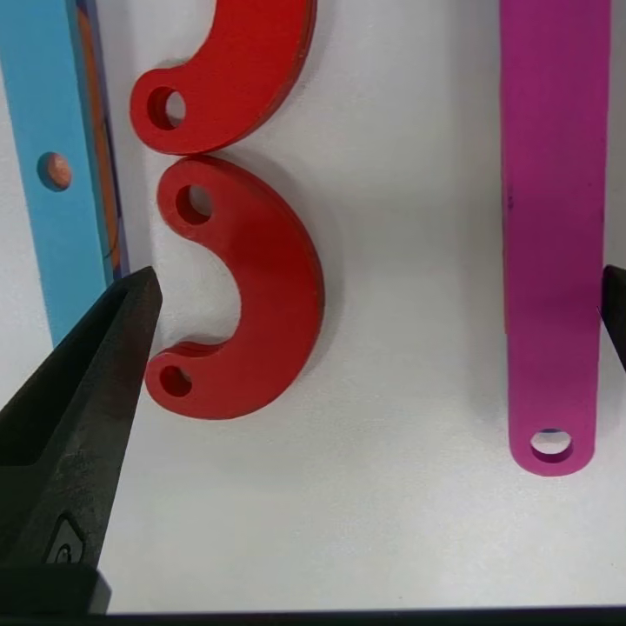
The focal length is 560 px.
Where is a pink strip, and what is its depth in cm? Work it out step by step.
Location: (552, 29)
Opposite edges: (504, 237), (602, 237)
Size in pixels = 602 - 504 = 98 px
Actual size ~ 2.0 cm
Distance from the camera = focal length * actual size / size in pixels = 560 * 2.0 / 98 = 11.4 cm
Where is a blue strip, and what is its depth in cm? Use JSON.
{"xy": [50, 50], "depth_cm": 12.7}
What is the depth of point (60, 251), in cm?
14.5
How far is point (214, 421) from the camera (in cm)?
16.8
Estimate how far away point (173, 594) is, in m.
0.196
